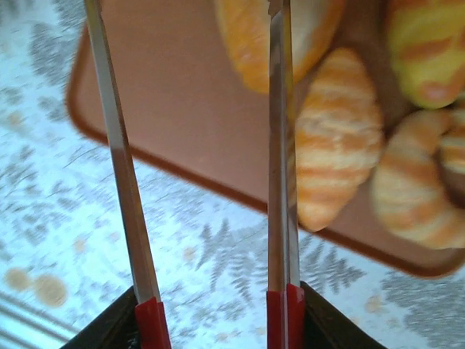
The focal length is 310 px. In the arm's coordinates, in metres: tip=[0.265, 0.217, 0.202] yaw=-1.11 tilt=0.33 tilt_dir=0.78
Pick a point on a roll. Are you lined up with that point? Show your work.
Roll: pixel (306, 32)
Where the gripper would land: (238, 196)
Error right in the image: about 0.049 m
Error up in the image: about 0.122 m
Image right, in the arm's axes = (cos(yaw), sin(yaw)) = (cos(-1.11), sin(-1.11)) = (0.445, -0.896)
Image up, in the arm's axes = (-sin(yaw), cos(yaw)) = (0.896, 0.445)
Move = error right * image right + error up * image up = 0.049 * (0.445, -0.896) + 0.122 * (0.896, 0.445) = (0.131, 0.010) m
Goal = tip + move = (0.265, 0.217) + (0.131, 0.010) = (0.396, 0.227) m
Length of the move = sqrt(0.131^2 + 0.010^2) = 0.131 m
Lined up (within 0.02 m)? 0.131 >= 0.02, so no
